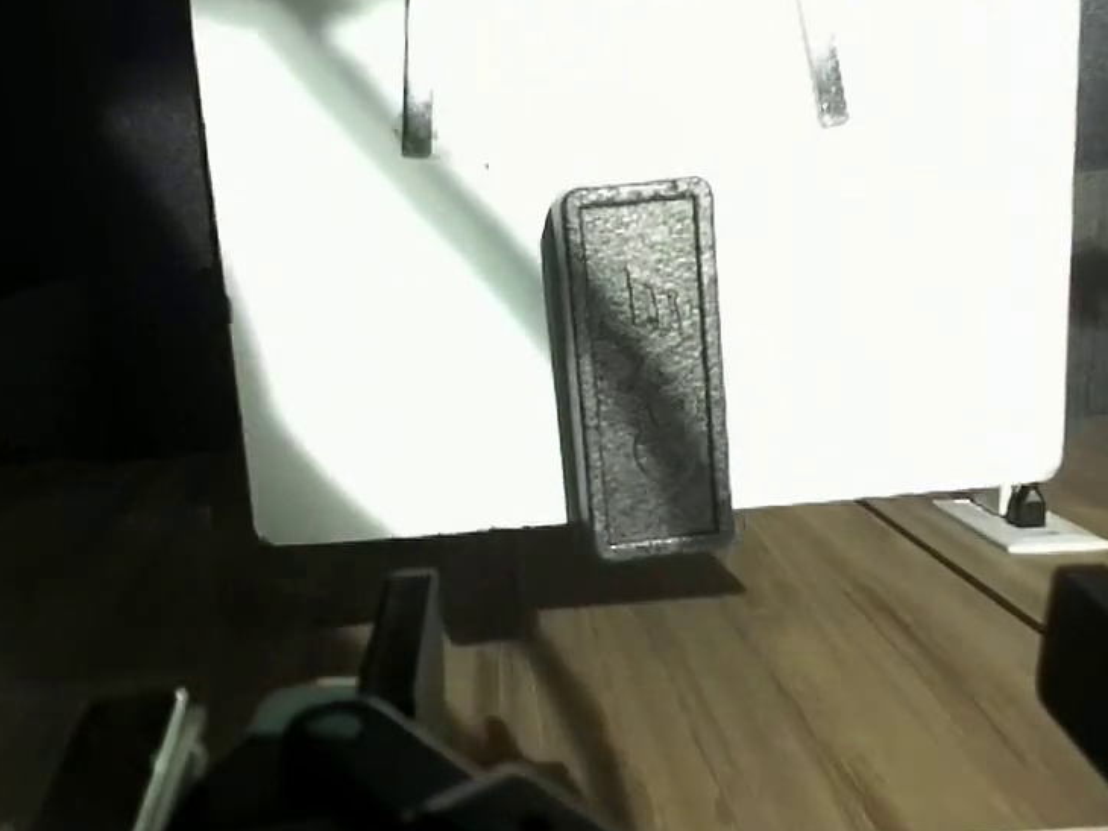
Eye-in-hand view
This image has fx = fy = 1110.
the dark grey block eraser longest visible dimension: 12 cm.
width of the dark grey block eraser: 5 cm.
